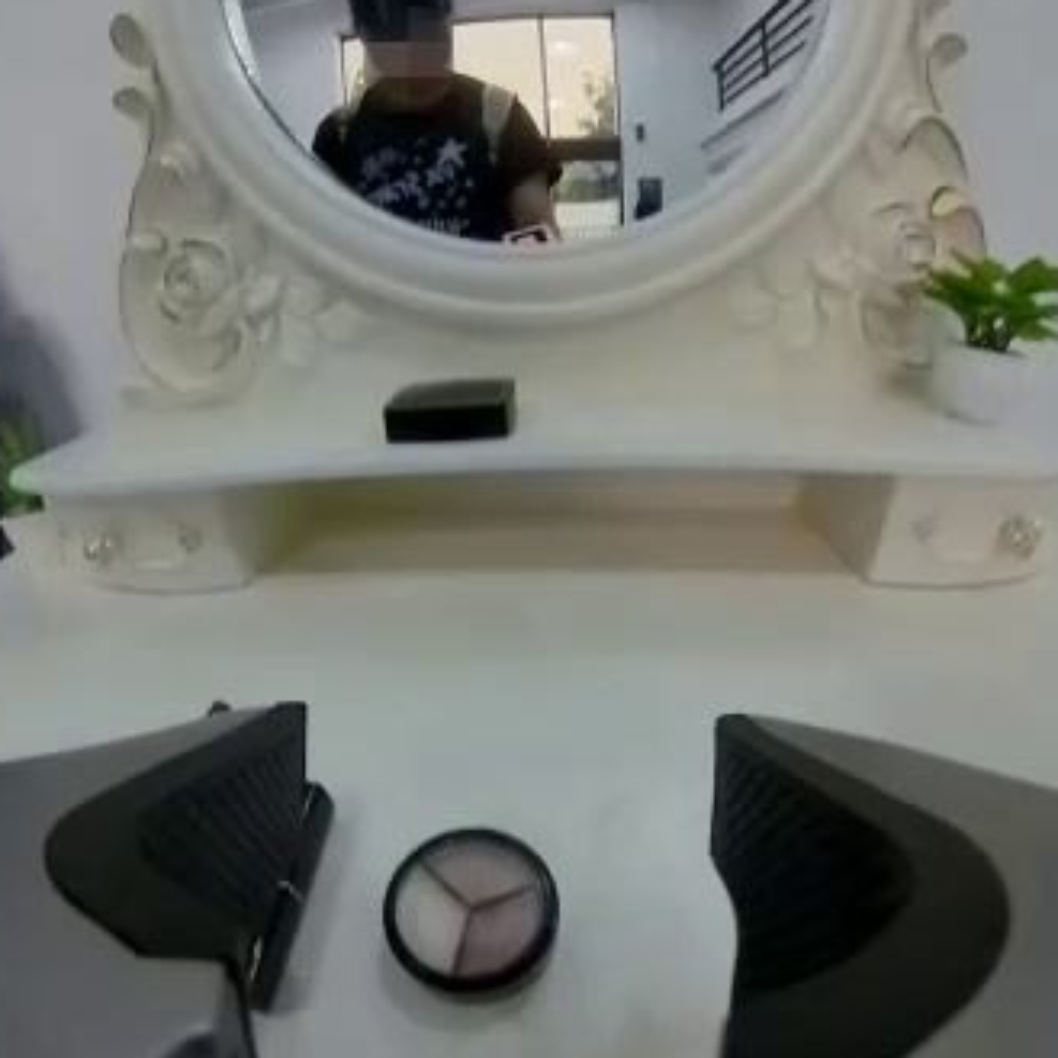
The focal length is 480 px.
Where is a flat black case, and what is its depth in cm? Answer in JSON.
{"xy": [448, 410], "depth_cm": 23.3}
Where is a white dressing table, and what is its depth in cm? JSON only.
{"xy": [557, 638], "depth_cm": 23.6}
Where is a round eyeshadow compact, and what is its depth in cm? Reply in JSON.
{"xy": [471, 908], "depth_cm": 10.8}
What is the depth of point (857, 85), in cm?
21.6
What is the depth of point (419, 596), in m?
0.28
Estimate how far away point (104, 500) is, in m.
0.25
